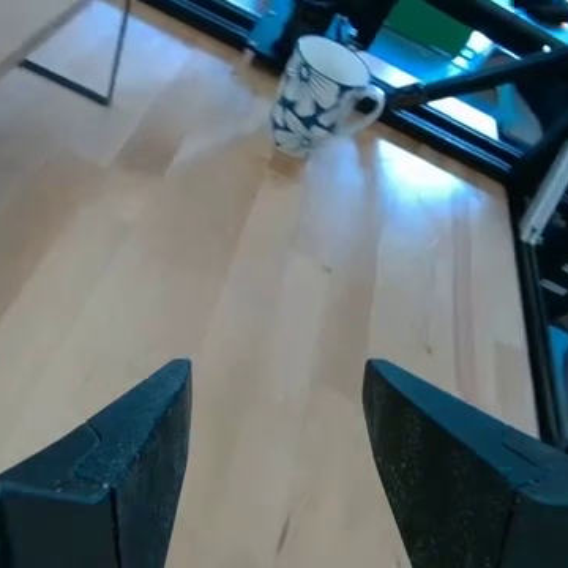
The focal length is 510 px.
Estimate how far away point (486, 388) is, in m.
0.493
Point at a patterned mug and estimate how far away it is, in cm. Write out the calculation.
Position in the image: (327, 76)
Edges: (312, 149), (348, 50)
Span in pixels = √((348 - 312)² + (149 - 50)²) = 105 px
Real span ≈ 11.0 cm
Depth = focal length × real span / span in pixels = 510 × 11.0 / 105 = 53.4 cm
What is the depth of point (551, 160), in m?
0.681
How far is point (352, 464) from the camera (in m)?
0.395
